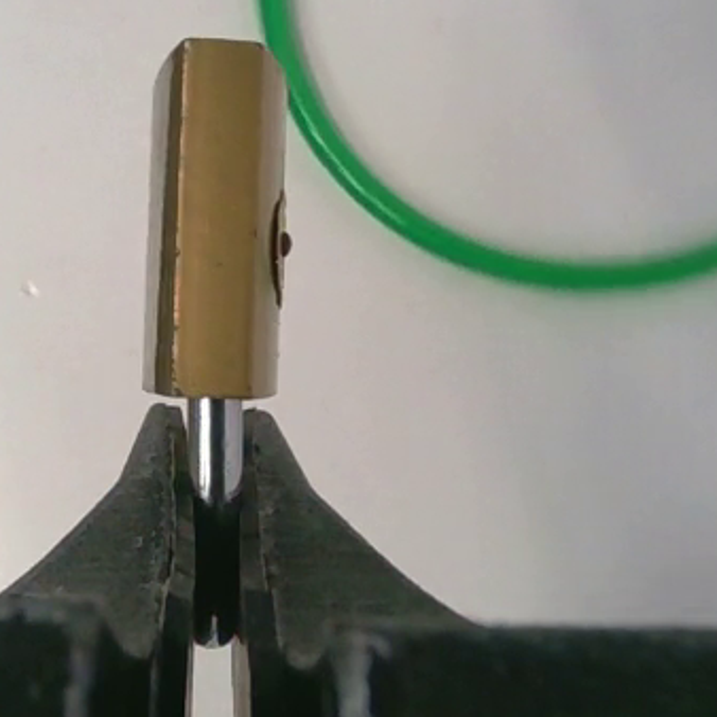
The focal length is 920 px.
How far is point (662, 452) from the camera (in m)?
0.345
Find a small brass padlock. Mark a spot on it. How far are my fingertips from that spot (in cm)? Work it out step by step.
Where the fingertips would meet: pixel (220, 426), depth ≈ 14.9 cm
Small brass padlock: pixel (215, 217), depth ≈ 10.1 cm
Ahead = object depth − fingertip depth = 10.1 − 14.9 = -4.8 cm
Right of the fingertips ≈ 0.0 cm
Down from the fingertips ≈ -2.8 cm
Distance = √(ahead² + right² + down²) = √((-4.8)² + 0.0² + (-2.8)²) = 5.6 cm
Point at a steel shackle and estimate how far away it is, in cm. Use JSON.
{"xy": [215, 429], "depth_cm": 10.8}
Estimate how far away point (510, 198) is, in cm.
36.1
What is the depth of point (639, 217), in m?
0.361
